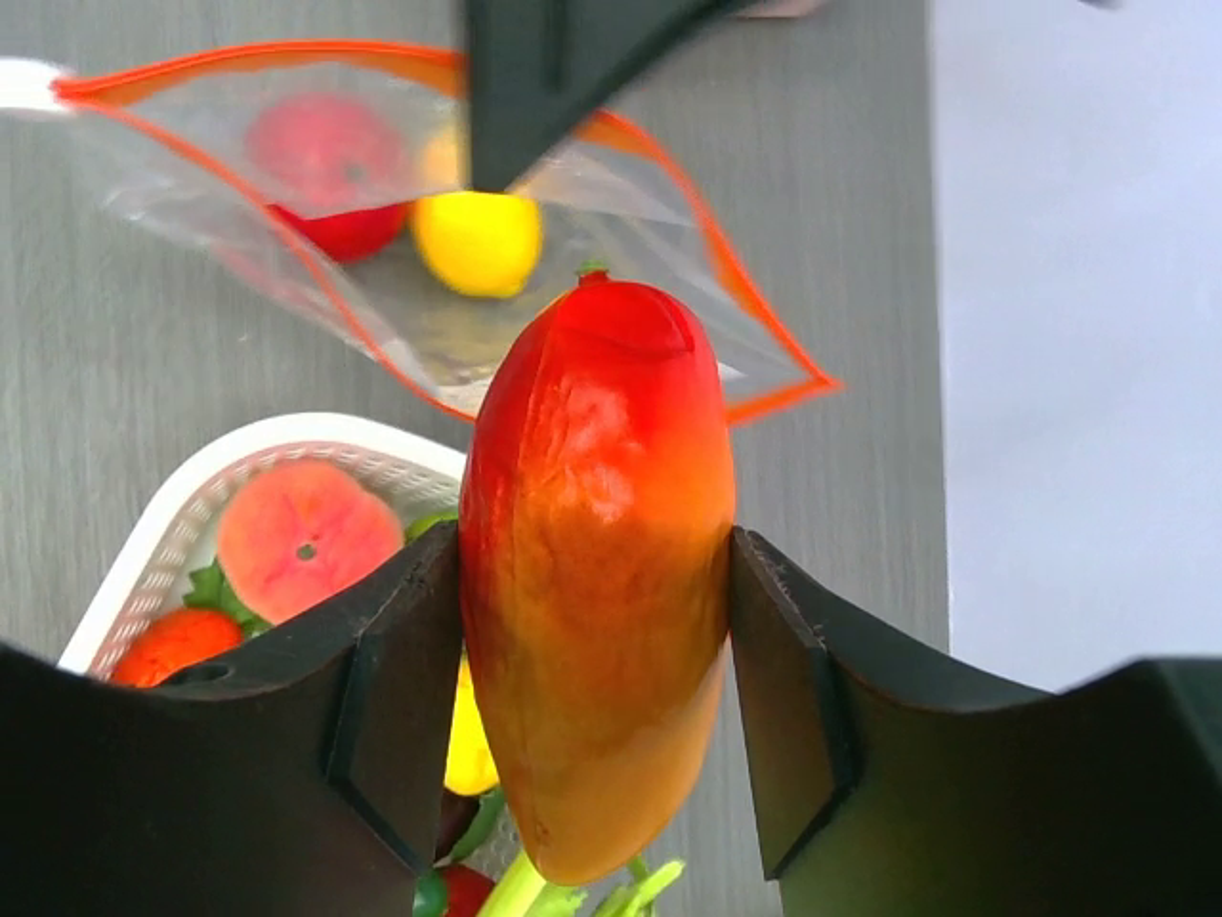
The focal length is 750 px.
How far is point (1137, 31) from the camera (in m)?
0.490
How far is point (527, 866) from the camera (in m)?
0.328
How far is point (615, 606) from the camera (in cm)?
12.2
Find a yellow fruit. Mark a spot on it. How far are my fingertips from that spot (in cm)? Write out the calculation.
Where the fingertips would meet: pixel (599, 548), depth ≈ 14.9 cm
Yellow fruit: pixel (478, 239), depth ≈ 37.4 cm
Ahead = object depth − fingertip depth = 37.4 − 14.9 = 22.5 cm
Right of the fingertips ≈ -6.5 cm
Down from the fingertips ≈ -12.7 cm
Total distance = √(ahead² + right² + down²) = √(22.5² + (-6.5)² + (-12.7)²) = 26.6 cm
